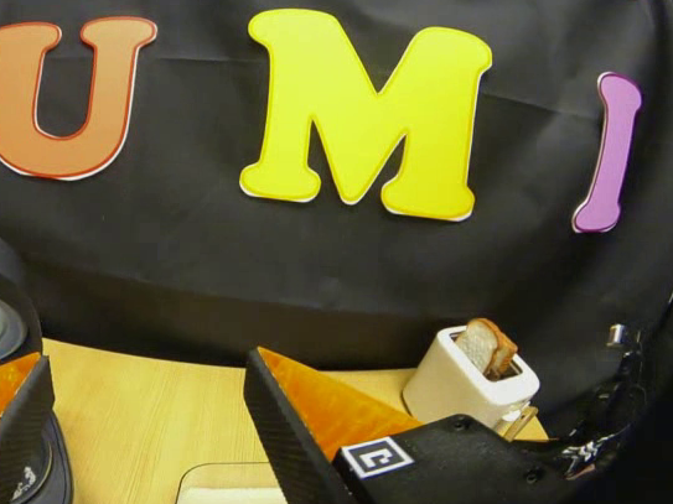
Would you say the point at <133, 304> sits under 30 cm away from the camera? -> no
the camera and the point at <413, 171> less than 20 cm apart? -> no
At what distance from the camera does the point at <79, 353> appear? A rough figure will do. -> 52 cm
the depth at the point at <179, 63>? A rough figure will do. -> 43 cm
